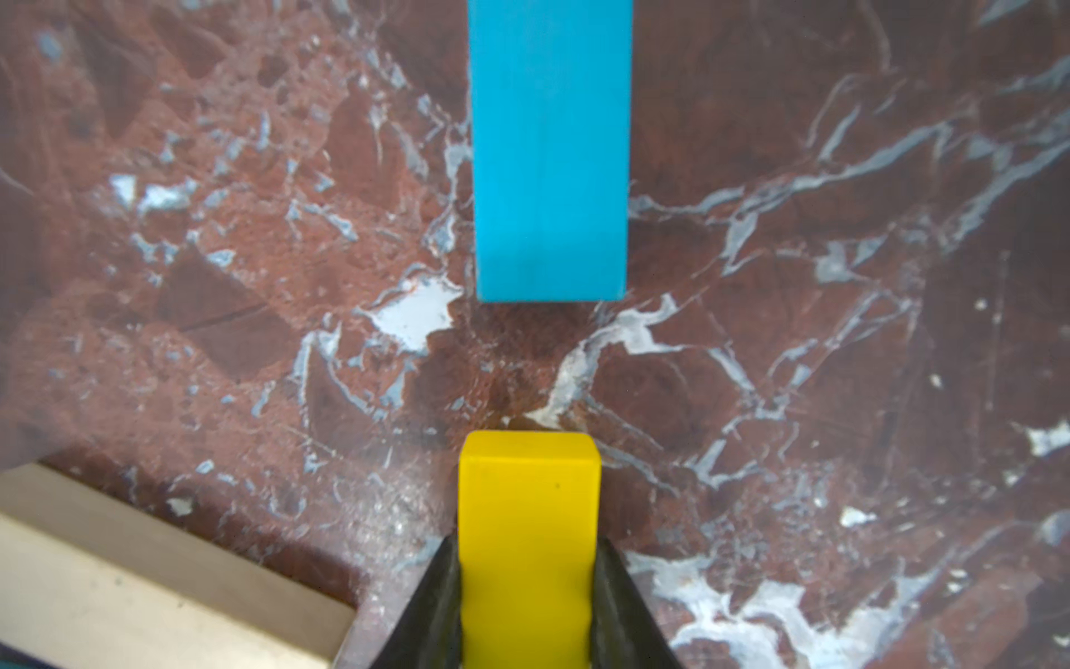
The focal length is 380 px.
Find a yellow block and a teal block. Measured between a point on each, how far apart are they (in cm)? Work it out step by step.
Yellow block: pixel (530, 509), depth ~ 8.0 cm
Teal block: pixel (549, 145), depth ~ 7.0 cm
Gap in the image plane ~ 6.7 cm
Depth gap = 8.0 - 7.0 = 1.0 cm
Straight-line distance = sqrt(gap in the image plane**2 + depth gap**2) = sqrt(6.7**2 + 1.0**2) = 6.8 cm
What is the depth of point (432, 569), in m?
0.080
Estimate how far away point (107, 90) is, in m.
0.083
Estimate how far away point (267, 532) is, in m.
0.098
